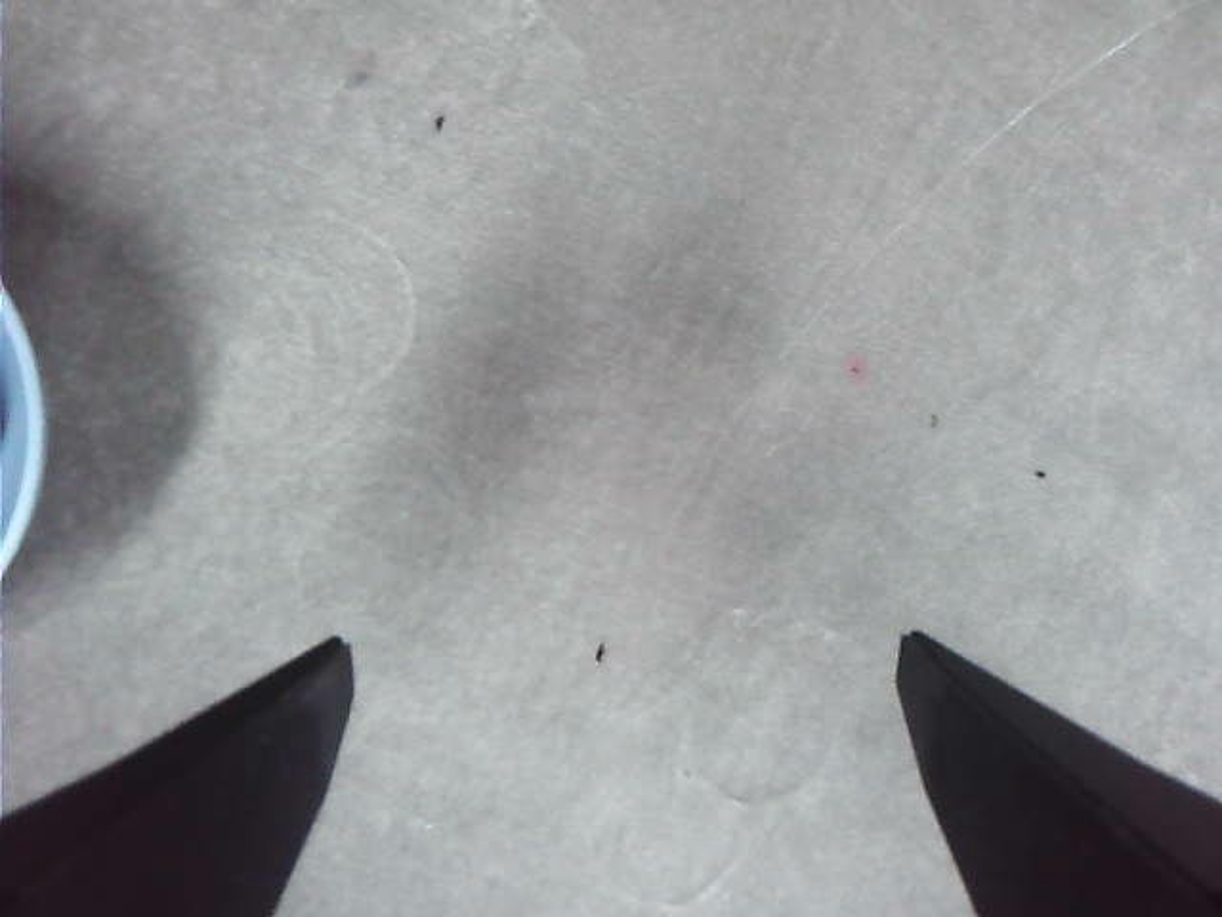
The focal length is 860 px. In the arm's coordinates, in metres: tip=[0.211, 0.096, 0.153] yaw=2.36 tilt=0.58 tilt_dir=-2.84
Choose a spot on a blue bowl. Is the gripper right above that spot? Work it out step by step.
Blue bowl: pixel (23, 434)
Going straight down, the gripper lands at: (487, 612)
Gap right in the picture ~ -0.102 m
Gap up in the picture ~ 0.038 m
Picture right, in the arm's axes = (cos(yaw), sin(yaw)) = (cos(2.36), sin(2.36)) = (-0.710, 0.704)
Picture up, in the arm's axes = (-sin(yaw), cos(yaw)) = (-0.704, -0.710)
Move = gap right * picture right + gap up * picture up = -0.102 * (-0.710, 0.704) + 0.038 * (-0.704, -0.710) = (0.046, -0.099) m
New position = tip + move = (0.211, 0.096) + (0.046, -0.099) = (0.257, -0.003) m
Distance to move = sqrt(0.046**2 + (-0.099)**2) = 0.109 m
Lined up (within 0.02 m)? 0.109 >= 0.02, so no
